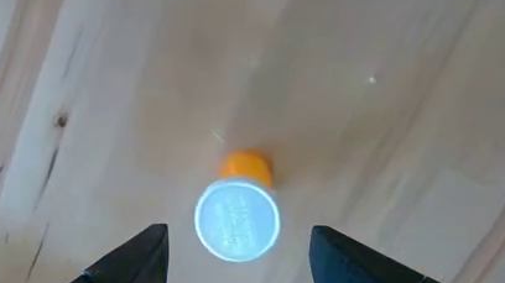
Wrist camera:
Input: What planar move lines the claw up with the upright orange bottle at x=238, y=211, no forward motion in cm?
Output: 0.2 centimeters left and 0.2 centimeters up.
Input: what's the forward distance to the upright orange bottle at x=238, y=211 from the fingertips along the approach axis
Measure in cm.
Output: Roughly 1.7 centimeters.
